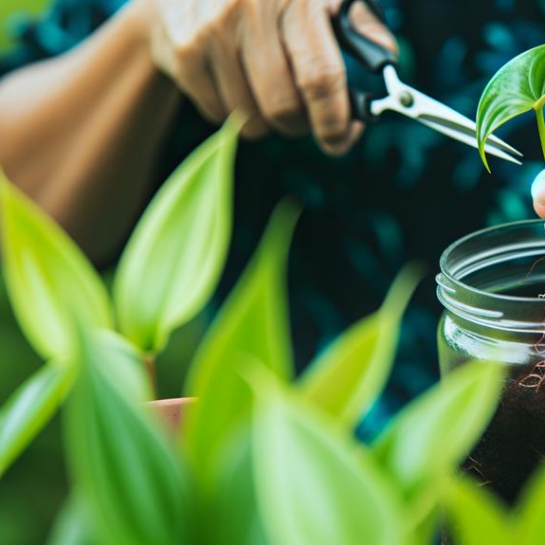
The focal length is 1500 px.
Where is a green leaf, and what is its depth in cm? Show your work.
Position in the image: (240, 339)
Opposite edges: (196, 467), (295, 204)
Size in the image = sqrt((295 - 196)**2 + (467 - 204)**2) = 281 px
Actual size ~ 7.3 cm
Distance from the camera = focal length * actual size / size in the image = 1500 * 7.3 / 281 = 39.0 cm
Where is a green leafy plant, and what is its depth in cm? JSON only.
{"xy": [498, 112], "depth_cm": 56.5}
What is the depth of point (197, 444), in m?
0.383
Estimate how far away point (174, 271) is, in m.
0.445
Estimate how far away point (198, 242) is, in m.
0.440
